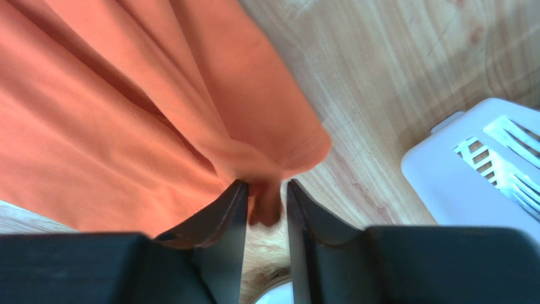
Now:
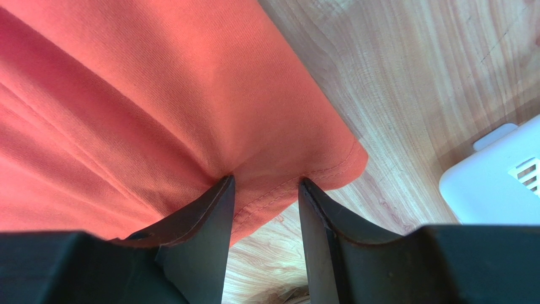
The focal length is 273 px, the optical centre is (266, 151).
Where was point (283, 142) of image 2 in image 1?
[261, 122]
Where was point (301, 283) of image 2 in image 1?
[285, 263]
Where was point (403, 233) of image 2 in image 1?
[376, 218]
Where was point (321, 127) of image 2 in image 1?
[293, 109]
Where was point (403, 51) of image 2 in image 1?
[359, 45]
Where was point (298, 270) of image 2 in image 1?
[281, 249]
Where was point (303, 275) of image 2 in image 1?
[287, 255]
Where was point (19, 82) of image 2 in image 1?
[45, 63]
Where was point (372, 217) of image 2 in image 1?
[346, 198]
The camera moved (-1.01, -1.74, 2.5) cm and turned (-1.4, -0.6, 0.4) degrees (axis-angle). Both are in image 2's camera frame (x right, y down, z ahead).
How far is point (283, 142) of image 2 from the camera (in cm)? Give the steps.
Same point in image 1: (261, 122)
Lens distortion: small
With the camera's turn undone = (261, 122) rotated by (1.4, 0.6, -0.4) degrees = (264, 115)
Disparity in y = 115 - 142 = -27 px
Pixels from centre = 115 - 151 = -36 px
Depth = (focal length · move down - pixels from centre · move ahead) / disparity = (273 · (-1.74) - (-36) · 2.5) / (-27) = (-475.02 - (-90)) / (-27) = -385.02 / (-27) = 14.3 cm
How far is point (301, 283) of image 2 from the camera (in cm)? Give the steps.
Same point in image 1: (285, 263)
Lens distortion: small
With the camera's turn undone = (285, 263) rotated by (1.4, 0.6, -0.4) degrees = (288, 255)
Disparity in y = 255 - 283 = -28 px
Pixels from centre = 255 - 151 = 104 px
Depth = (focal length · move down - pixels from centre · move ahead) / disparity = (273 · (-1.74) - 104 · 2.5) / (-28) = (-475.02 - 260) / (-28) = -735.02 / (-28) = 26.3 cm
